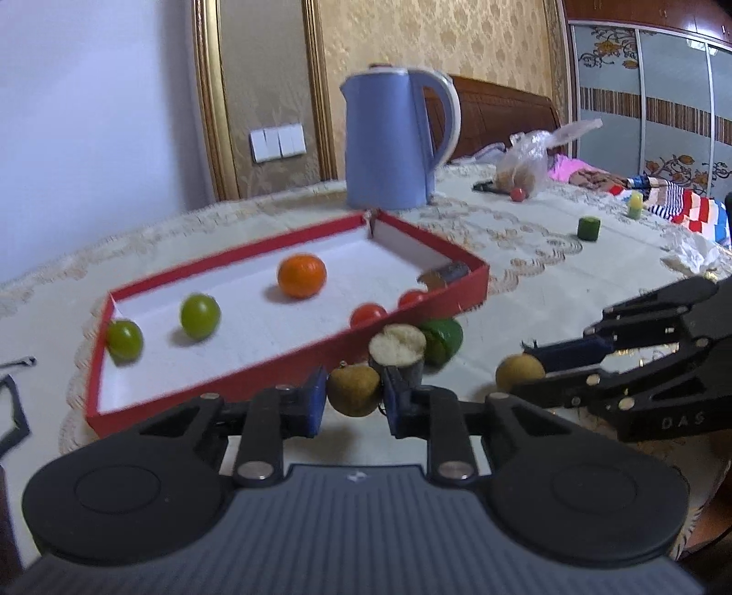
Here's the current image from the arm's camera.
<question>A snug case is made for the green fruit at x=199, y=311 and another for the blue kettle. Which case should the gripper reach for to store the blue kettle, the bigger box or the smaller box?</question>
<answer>the bigger box</answer>
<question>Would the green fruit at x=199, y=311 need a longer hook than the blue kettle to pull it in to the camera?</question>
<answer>no</answer>
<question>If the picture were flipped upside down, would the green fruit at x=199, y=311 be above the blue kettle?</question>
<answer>yes</answer>
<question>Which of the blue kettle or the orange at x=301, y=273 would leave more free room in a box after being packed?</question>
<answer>the orange</answer>
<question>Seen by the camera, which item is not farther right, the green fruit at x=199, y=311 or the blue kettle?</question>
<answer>the green fruit</answer>
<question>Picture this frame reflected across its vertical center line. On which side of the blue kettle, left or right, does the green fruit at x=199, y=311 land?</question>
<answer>right</answer>
